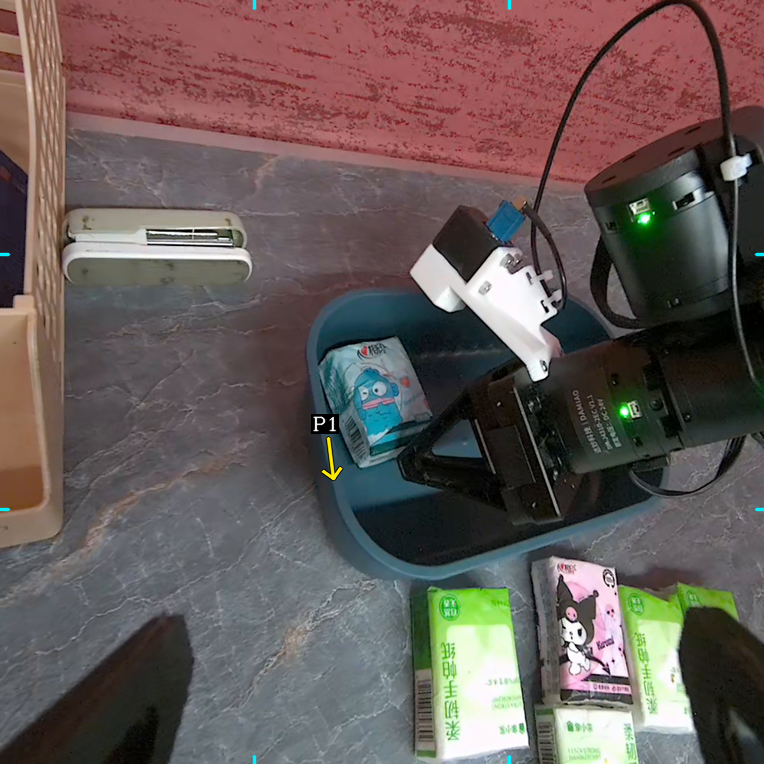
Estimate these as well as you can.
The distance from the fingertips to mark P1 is 16.8 centimeters.
